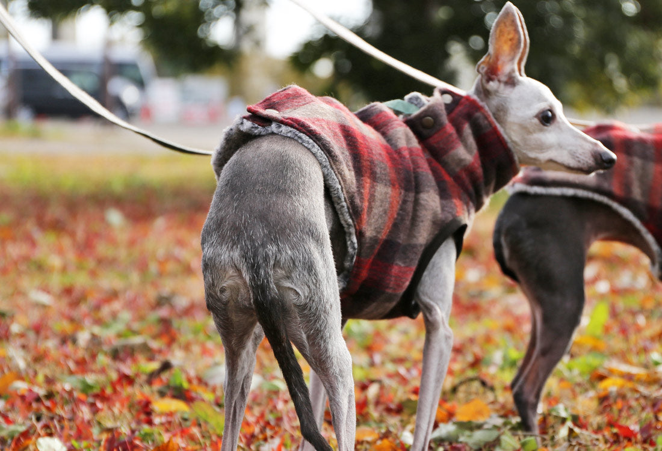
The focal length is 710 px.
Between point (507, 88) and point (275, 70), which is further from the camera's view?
point (275, 70)

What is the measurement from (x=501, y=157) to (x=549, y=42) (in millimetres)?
6092

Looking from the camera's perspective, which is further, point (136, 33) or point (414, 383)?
point (136, 33)

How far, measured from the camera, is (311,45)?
29.0ft

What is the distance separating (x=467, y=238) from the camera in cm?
699

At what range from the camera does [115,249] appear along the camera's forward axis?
20.4 ft

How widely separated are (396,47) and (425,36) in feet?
1.30

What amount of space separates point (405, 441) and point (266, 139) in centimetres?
149

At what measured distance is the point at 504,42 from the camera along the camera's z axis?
2.59 meters

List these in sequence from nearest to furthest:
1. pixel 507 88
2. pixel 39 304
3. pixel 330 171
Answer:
pixel 330 171 → pixel 507 88 → pixel 39 304

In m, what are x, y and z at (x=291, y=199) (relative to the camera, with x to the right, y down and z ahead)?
(-0.10, -0.07, 1.87)

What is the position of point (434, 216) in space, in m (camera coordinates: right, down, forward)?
(0.34, -0.03, 2.37)

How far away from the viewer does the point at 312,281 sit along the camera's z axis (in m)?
1.86

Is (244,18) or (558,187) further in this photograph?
(244,18)

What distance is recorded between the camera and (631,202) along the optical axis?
3.17 meters

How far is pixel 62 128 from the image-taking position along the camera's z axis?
20.0 m

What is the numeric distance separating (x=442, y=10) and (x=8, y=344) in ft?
22.0

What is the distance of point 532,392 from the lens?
3.13m

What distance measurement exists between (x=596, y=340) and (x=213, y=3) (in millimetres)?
6577

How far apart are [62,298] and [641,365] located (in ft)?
12.3

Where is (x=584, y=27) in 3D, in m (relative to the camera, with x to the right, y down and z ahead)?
(3.08, -2.40, 8.61)

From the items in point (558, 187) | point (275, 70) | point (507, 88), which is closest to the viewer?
point (507, 88)

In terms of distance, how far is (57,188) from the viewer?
28.9 feet
